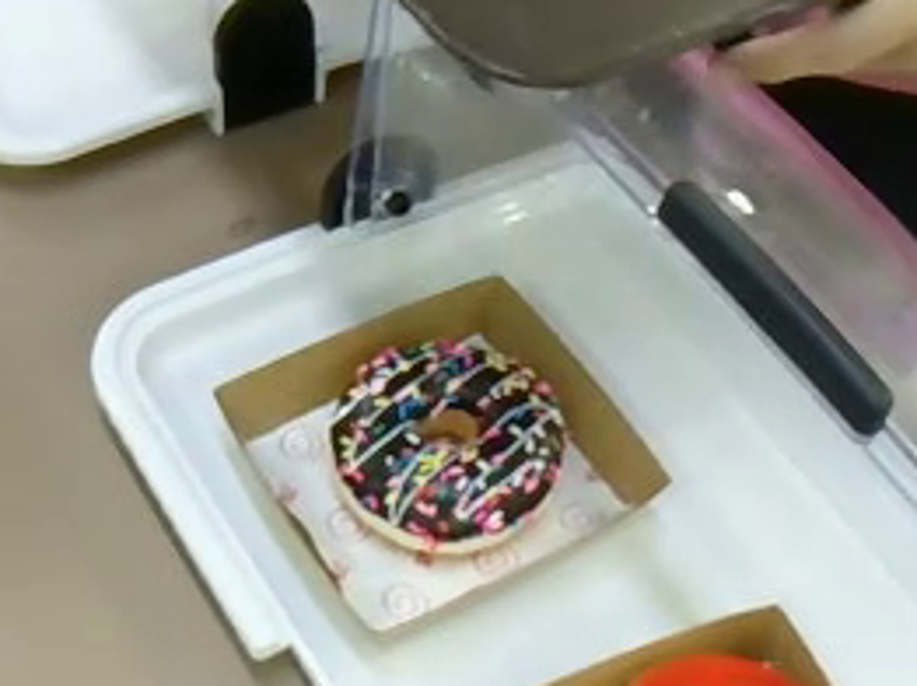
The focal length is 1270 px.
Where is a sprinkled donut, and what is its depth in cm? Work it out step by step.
Position in the image: (449, 439)
Endpoints: (330, 444), (565, 444)
Apparent size = 565 − 330 = 235 px
True size ≈ 9.3 cm
Distance = focal length × true size / apparent size = 1270 × 9.3 / 235 = 50.3 cm
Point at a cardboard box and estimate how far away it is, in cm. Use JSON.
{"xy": [302, 379], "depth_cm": 52.0}
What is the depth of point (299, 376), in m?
0.52
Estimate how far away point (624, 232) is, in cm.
61.6
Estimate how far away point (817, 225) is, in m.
0.38
